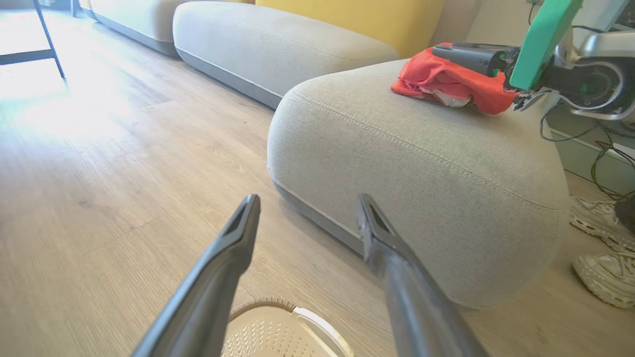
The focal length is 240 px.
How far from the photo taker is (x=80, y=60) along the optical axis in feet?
4.15

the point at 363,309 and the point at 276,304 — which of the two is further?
the point at 363,309

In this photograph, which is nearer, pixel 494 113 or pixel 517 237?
pixel 517 237

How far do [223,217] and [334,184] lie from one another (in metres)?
0.33

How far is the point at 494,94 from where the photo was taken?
39.3 cm

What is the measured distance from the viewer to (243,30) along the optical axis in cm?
103.2

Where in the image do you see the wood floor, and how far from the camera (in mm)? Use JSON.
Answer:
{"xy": [64, 99], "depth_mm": 941}

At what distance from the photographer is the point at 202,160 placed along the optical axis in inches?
31.74

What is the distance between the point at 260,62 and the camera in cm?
103.7

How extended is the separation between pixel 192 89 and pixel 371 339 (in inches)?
50.22

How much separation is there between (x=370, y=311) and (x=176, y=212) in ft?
1.73

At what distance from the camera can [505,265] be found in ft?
1.19

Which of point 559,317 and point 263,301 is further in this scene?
point 559,317

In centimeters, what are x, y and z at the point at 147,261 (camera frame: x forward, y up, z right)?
(51.4, -19.6, -36.2)

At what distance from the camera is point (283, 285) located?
0.52 metres

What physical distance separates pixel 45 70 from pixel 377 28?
5.378 feet

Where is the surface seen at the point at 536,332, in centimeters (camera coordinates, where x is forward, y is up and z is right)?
(52.3, -37.2, 50.7)

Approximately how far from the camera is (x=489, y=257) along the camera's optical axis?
36.5cm
